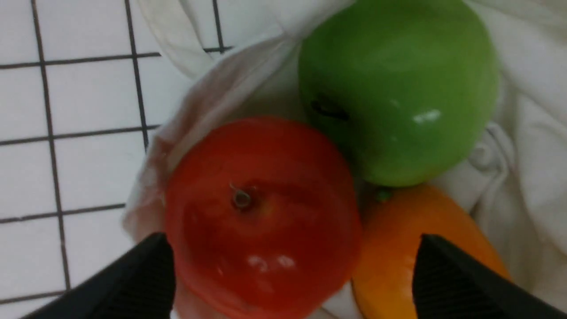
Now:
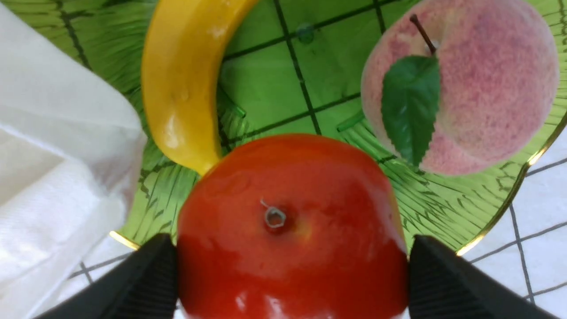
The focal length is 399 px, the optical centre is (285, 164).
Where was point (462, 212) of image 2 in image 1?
out of view
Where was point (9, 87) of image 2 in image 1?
out of view
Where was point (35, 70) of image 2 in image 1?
out of view
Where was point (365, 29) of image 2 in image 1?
out of view
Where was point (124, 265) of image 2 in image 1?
on the gripper
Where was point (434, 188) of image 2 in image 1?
out of view
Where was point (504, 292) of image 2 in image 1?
on the gripper
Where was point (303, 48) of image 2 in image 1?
out of view
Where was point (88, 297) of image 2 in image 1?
on the gripper
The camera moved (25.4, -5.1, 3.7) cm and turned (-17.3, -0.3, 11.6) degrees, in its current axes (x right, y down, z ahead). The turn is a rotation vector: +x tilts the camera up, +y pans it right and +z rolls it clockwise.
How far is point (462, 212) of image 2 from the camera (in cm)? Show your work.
Match in image 1: out of view, so can't triangulate
Estimated depth ≈ 19.6 cm
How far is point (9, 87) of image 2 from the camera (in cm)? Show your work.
Match in image 1: out of view, so can't triangulate
Estimated depth ≈ 11.1 cm
